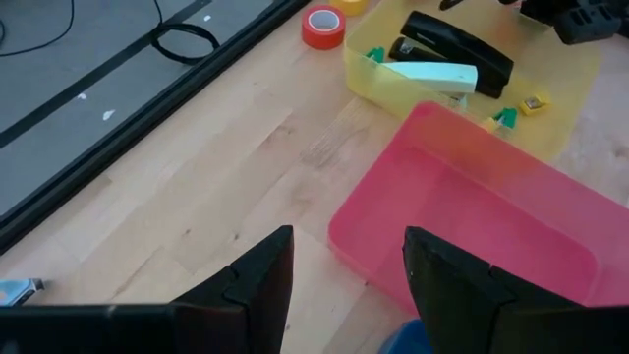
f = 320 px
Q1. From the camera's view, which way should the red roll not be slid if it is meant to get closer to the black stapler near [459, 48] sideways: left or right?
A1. left

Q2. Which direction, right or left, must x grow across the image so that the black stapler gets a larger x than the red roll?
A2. right

